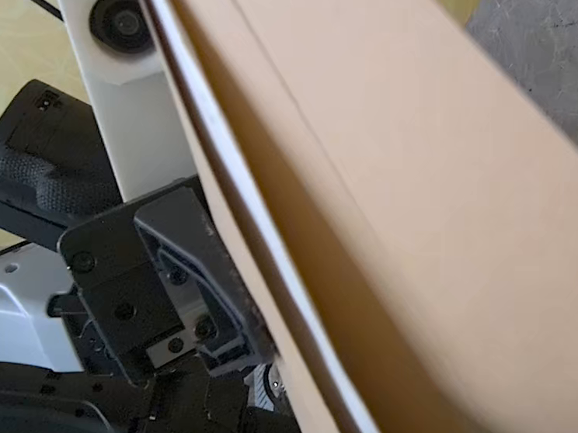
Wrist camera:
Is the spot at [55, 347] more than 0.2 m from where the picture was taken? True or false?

true

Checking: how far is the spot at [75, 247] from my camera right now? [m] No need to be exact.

about 0.20 m

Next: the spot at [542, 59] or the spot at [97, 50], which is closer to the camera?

the spot at [97, 50]

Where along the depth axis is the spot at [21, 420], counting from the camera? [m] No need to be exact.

about 0.39 m

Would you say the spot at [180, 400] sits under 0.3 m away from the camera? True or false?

false

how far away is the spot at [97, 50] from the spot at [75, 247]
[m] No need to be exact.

about 0.06 m

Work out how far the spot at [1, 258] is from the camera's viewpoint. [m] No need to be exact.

about 0.32 m

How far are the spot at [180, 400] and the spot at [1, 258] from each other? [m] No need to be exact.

about 0.16 m

